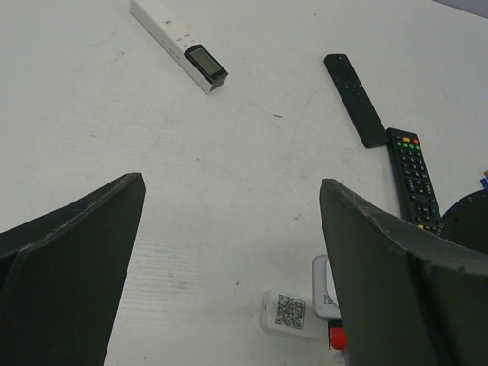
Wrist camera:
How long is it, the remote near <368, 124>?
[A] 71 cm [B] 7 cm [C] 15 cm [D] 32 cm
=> [C] 15 cm
